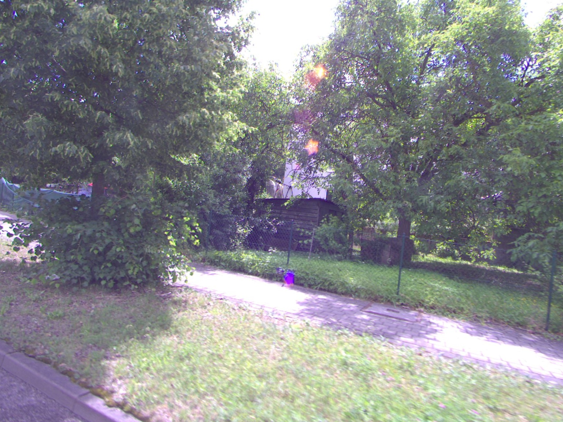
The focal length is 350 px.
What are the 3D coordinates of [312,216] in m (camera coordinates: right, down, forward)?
(1.33, 0.25, 15.02)

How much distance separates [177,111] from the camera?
5074mm

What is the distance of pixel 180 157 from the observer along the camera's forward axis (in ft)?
23.9

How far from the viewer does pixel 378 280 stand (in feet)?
22.7

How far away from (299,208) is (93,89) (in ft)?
37.7

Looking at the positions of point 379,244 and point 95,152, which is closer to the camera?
point 95,152

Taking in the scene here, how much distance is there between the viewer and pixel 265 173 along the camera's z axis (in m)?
14.8

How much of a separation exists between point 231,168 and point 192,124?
6.65 meters

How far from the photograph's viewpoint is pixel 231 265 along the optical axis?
8.23 metres

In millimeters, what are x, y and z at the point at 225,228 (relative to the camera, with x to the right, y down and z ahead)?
(-1816, 540, 11269)

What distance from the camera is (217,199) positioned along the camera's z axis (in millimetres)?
10215

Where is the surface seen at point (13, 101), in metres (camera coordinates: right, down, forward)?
(-3.14, -1.24, 4.15)

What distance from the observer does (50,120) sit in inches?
198

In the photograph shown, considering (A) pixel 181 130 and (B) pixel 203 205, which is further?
(B) pixel 203 205

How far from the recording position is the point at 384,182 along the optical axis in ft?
31.7

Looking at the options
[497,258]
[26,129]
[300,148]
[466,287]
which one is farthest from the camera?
[497,258]

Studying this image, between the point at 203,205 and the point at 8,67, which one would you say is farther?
the point at 203,205

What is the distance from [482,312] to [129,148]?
647 centimetres

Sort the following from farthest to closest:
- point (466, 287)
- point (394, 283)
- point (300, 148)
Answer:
1. point (300, 148)
2. point (466, 287)
3. point (394, 283)

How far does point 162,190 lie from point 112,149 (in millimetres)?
5296

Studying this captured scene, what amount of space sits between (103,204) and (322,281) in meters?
4.23

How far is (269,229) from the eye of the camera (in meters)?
13.6

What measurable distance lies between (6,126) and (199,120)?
7.61ft
